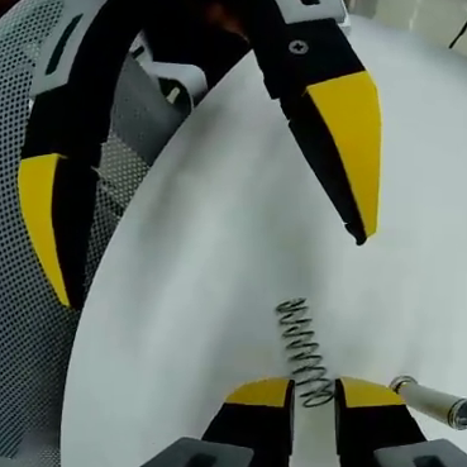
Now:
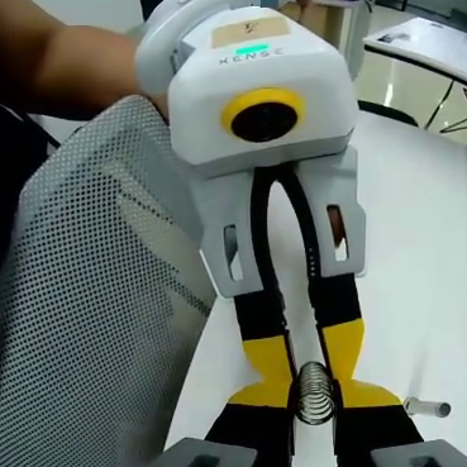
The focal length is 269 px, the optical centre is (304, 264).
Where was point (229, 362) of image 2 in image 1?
[128, 290]
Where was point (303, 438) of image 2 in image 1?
hidden
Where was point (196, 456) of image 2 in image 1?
on the gripper
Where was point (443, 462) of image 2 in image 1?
on the gripper
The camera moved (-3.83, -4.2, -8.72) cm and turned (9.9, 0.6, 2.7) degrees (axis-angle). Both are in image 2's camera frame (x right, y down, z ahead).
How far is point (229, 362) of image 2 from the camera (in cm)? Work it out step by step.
In image 1: (128, 290)
Lens distortion: too large to triangulate
Depth ≈ 21.3 cm
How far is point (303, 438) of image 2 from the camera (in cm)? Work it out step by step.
In image 1: hidden, so can't triangulate
Depth ≈ 18.7 cm
